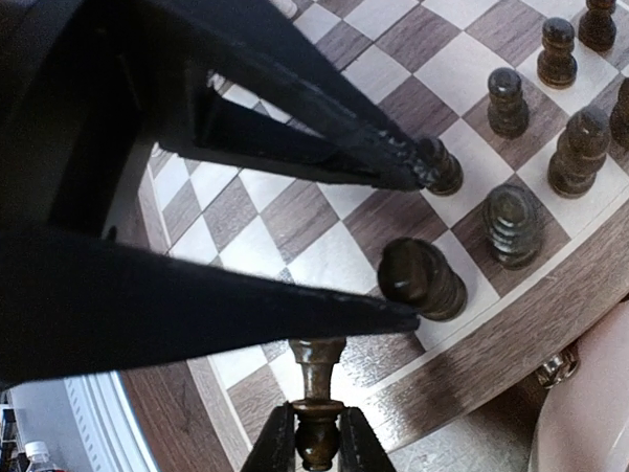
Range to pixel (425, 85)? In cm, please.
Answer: Somewhere near 13 cm.
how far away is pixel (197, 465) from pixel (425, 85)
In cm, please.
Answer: About 25 cm, straight-line.
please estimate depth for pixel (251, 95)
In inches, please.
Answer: 7 in.
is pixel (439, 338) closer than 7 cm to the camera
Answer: no
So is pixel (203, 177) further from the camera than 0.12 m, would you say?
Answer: yes
